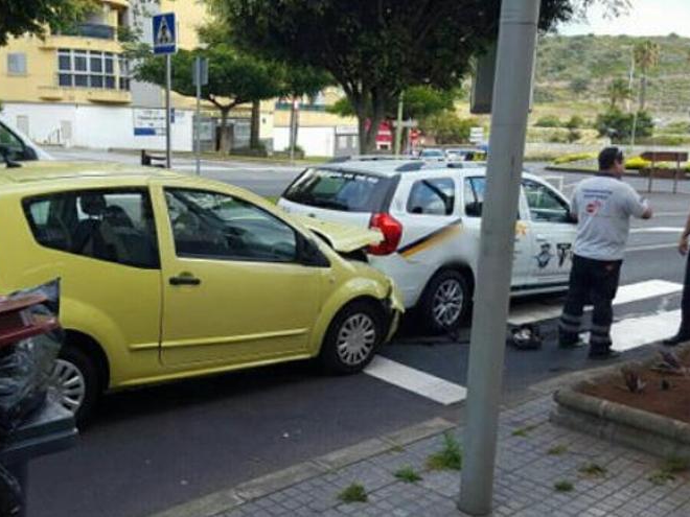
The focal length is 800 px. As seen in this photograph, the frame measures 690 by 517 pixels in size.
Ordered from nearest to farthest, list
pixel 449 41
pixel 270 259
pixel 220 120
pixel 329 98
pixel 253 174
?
pixel 270 259 < pixel 449 41 < pixel 253 174 < pixel 220 120 < pixel 329 98

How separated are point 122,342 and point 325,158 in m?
52.7

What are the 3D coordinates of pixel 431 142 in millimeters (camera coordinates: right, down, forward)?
(7192, -9709, 67387)

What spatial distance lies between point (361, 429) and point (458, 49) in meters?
9.18

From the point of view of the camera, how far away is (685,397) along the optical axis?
16.5 feet

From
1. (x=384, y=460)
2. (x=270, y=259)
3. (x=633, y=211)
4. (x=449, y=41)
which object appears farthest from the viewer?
(x=449, y=41)

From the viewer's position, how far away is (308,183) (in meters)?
7.81

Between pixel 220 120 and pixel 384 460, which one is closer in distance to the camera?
pixel 384 460

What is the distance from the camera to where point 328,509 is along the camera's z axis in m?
3.71

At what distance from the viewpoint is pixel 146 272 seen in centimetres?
476

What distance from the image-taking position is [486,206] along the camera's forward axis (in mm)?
3398

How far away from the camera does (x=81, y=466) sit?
4.25 metres

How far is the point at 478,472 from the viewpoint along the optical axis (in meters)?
3.68

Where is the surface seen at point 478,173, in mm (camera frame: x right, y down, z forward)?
(1277, -813, 7760)

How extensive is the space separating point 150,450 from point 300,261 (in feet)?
5.71

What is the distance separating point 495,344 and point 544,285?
510 centimetres

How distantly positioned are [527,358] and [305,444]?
281 cm

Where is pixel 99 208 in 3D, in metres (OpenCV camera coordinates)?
(-1.46, -0.30, 4.70)

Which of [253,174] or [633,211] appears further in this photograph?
[253,174]

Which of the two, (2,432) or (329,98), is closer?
(2,432)

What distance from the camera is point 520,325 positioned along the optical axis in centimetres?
776

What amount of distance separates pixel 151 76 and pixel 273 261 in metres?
42.2

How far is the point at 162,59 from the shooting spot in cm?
4298
